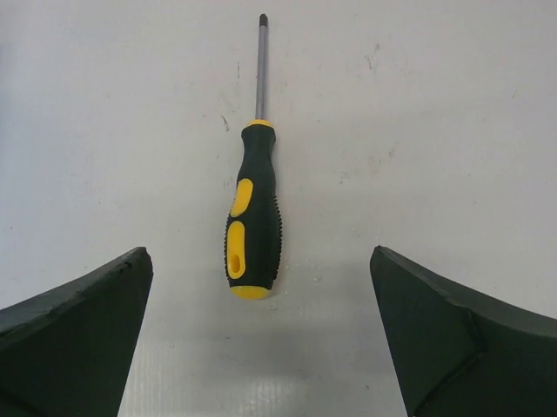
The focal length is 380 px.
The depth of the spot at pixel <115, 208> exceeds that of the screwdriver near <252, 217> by 48 mm.
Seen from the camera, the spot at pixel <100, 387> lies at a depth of 102 mm.
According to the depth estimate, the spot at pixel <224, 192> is 229 mm from the camera.
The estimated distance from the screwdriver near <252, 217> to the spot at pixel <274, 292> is 45 mm.
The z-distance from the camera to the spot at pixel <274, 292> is 204 mm.
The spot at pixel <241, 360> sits 194 mm from the camera.
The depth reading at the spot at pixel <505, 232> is 196 mm.
